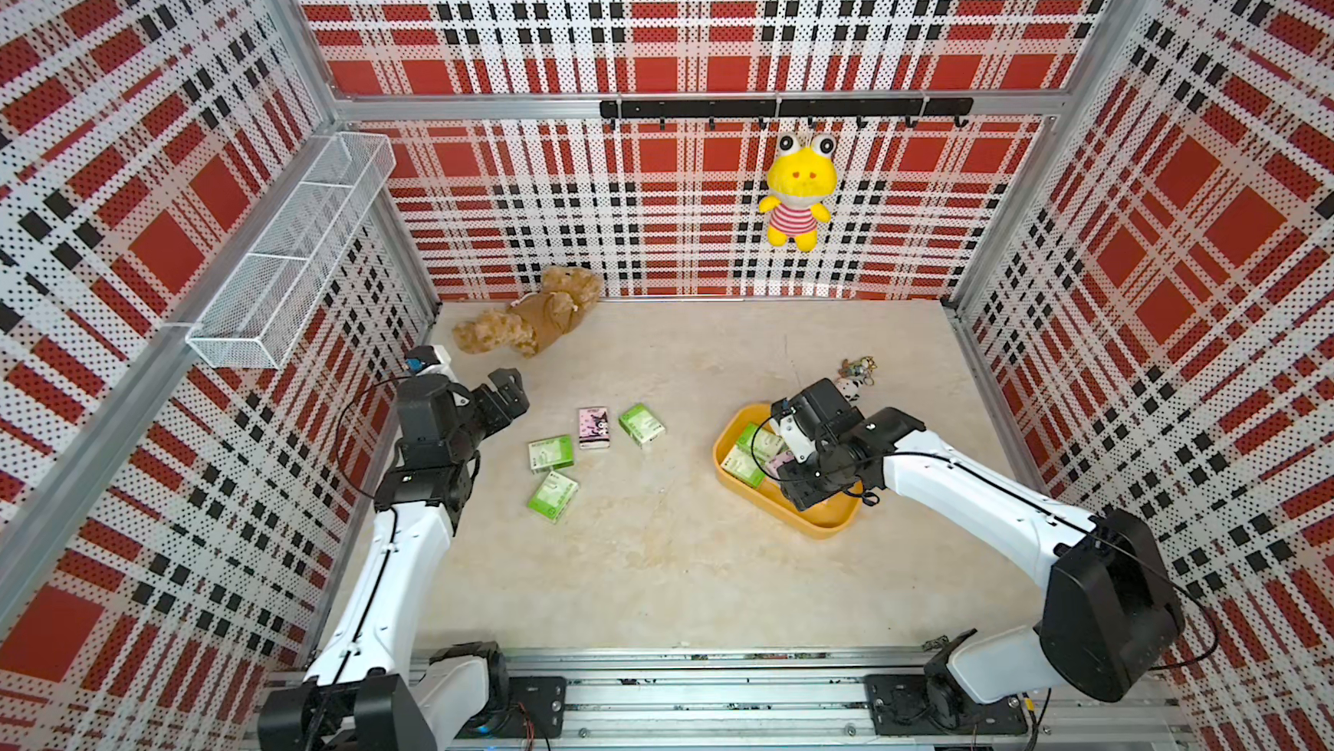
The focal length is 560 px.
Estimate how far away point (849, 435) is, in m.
0.619
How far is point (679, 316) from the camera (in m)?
1.217
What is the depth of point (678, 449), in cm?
101.1
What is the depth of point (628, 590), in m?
0.857
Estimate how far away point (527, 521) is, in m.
0.923
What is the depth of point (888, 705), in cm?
74.5
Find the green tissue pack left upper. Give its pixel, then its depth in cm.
(553, 452), 97.3 cm
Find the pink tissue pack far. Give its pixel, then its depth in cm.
(593, 423), 101.2 cm
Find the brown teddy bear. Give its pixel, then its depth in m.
(565, 295), 1.069 m
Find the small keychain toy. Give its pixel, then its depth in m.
(865, 367), 1.105 m
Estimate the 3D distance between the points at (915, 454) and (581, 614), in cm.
54.5
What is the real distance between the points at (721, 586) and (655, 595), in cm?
10.1
